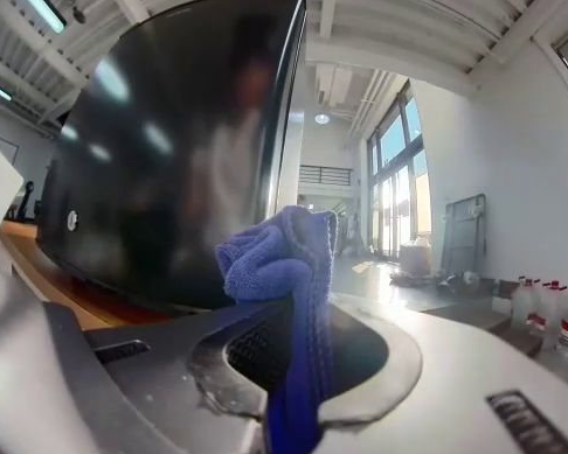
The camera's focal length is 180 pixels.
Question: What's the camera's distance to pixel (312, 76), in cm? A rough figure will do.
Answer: 398 cm

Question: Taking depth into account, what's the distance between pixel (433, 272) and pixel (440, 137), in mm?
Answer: 2110 mm

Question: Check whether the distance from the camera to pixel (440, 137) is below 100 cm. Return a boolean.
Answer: false

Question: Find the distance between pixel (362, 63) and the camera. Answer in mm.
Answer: 1254 mm

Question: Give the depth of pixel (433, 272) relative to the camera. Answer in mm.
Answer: 2077 mm

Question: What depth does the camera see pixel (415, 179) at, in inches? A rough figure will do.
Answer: 120 in

